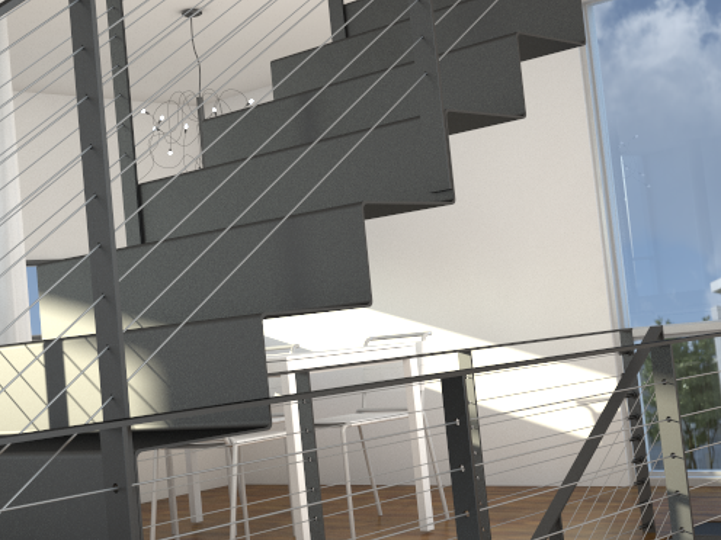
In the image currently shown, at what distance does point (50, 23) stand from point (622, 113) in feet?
8.25

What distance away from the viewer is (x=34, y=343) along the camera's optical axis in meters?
2.27

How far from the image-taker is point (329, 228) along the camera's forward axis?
2.12m

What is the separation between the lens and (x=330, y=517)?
5.66 metres

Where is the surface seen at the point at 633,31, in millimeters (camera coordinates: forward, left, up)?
(5672, -1208, 1060)

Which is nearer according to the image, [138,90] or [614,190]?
[614,190]

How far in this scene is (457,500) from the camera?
2.13 m

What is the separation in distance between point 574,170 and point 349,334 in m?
1.62

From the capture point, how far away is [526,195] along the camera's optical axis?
5999 mm

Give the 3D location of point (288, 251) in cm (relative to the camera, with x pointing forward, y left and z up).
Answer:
(218, 12, 3)

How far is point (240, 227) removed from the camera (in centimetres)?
226

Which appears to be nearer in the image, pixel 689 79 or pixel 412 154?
pixel 412 154

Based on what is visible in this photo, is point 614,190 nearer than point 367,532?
No

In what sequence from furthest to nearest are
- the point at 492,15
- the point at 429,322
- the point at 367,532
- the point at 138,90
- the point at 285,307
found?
the point at 138,90 → the point at 429,322 → the point at 367,532 → the point at 492,15 → the point at 285,307

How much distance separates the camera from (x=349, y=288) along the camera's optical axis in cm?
209

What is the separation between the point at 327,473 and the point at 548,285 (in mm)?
1757

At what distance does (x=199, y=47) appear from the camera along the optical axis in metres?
6.04

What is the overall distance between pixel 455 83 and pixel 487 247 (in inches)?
144

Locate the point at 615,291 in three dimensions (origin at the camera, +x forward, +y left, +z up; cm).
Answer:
(573, -113, -9)

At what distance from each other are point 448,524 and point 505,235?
1.55 m

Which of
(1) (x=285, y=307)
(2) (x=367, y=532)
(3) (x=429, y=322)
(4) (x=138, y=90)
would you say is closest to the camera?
(1) (x=285, y=307)

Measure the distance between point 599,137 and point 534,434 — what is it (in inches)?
55.5

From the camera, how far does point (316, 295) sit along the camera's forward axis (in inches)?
84.4
